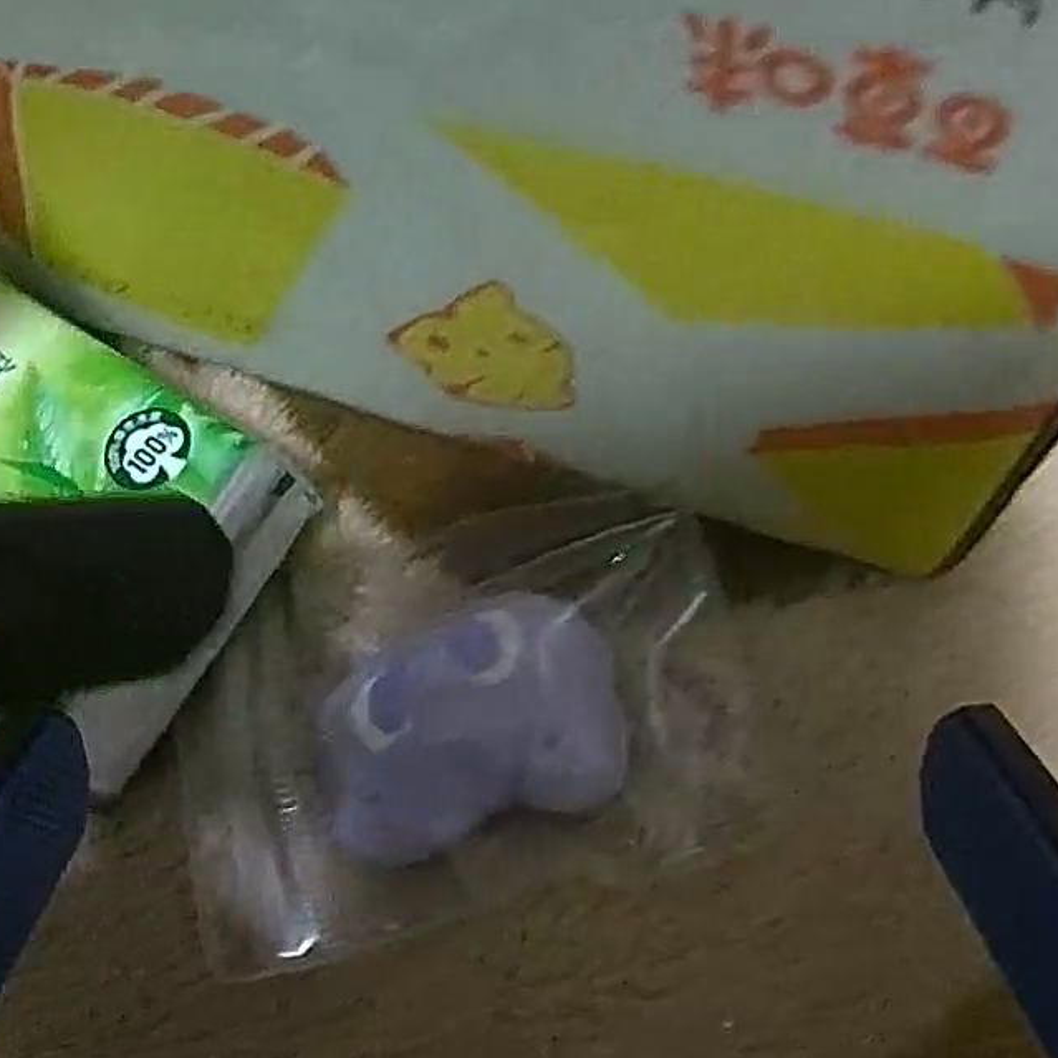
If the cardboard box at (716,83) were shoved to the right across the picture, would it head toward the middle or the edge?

the edge

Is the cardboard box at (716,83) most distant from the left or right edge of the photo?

left

